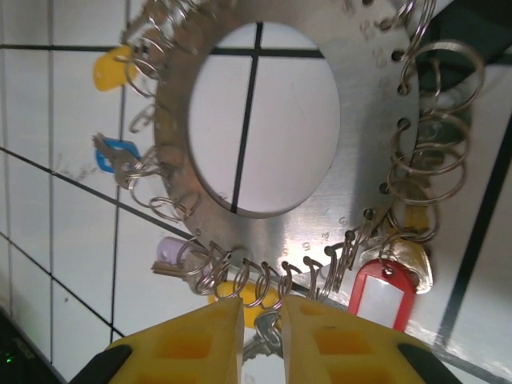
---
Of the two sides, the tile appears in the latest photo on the left.
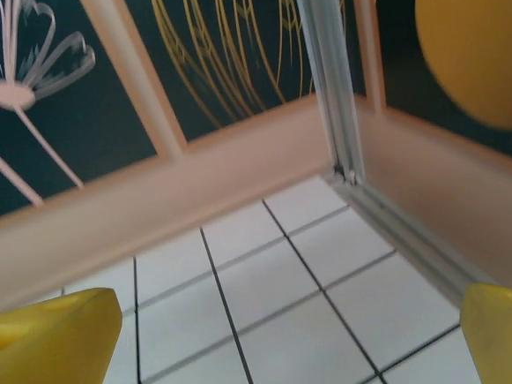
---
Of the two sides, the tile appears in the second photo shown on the right.
